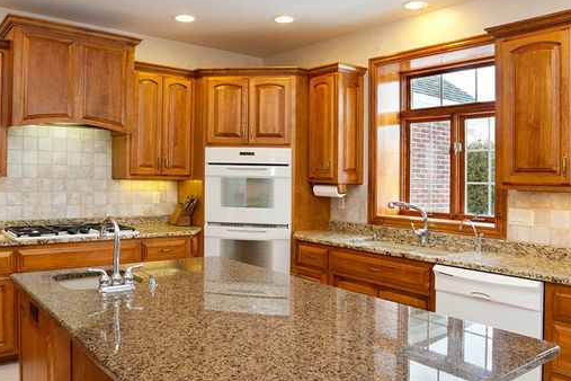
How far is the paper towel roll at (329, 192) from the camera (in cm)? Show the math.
Edges: (312, 189), (346, 192)
True size: about 29.2 cm
Apparent size = sqrt((346 - 312)^2 + (192 - 189)^2) = 34 px
Focal length: about 530 px
Distance = focal length * true size / apparent size = 530 * 29.2 / 34 = 455.2 cm
